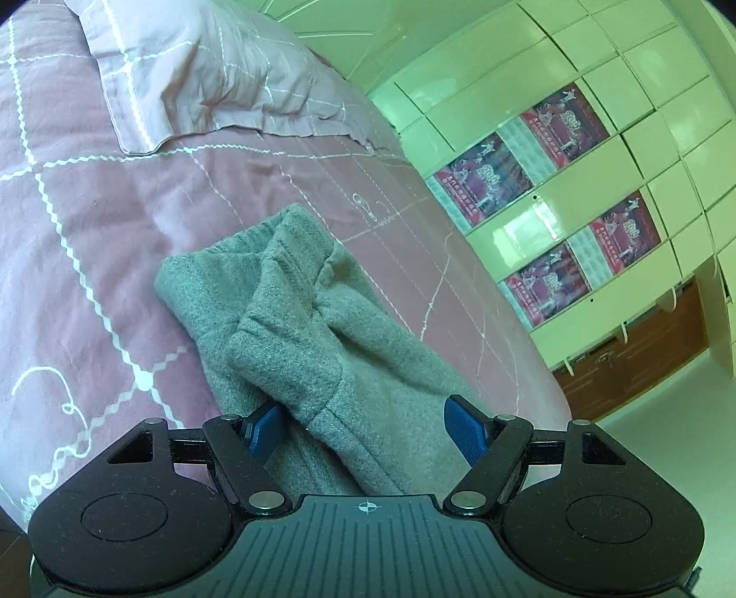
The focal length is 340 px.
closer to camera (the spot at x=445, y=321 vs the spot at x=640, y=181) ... The spot at x=445, y=321
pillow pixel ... x=206, y=68
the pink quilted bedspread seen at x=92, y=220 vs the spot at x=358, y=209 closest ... The pink quilted bedspread seen at x=92, y=220
